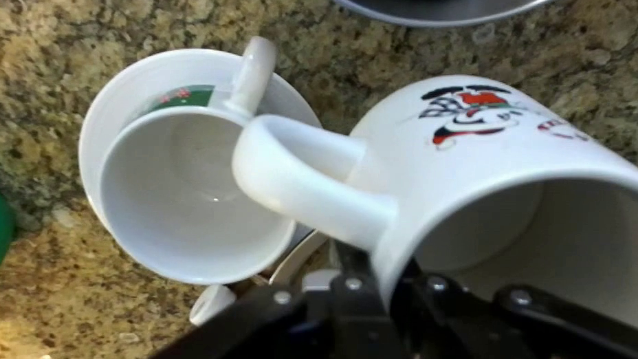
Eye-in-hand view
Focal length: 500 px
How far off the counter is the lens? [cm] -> It's 34.5 cm up.
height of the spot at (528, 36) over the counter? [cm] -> It's 0.0 cm up.
